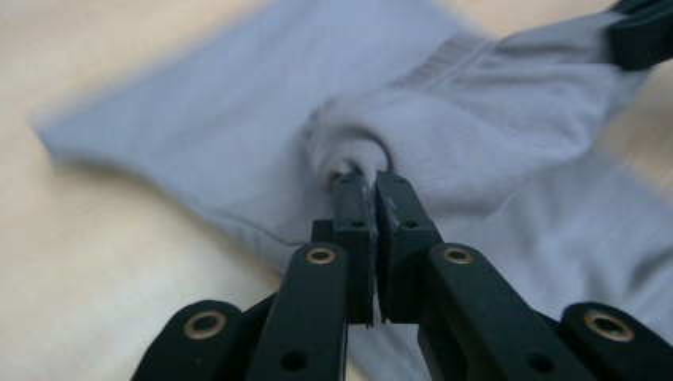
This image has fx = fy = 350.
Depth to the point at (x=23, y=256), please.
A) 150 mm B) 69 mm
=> A)
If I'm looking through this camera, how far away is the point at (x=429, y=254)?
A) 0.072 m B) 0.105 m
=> A)
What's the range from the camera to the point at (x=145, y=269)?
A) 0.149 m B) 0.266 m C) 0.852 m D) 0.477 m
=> A)
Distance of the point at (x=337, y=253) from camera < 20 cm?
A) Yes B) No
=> A)
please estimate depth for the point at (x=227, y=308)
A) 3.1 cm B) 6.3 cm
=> B)
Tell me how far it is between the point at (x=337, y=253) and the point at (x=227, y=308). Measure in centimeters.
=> 2.4 cm
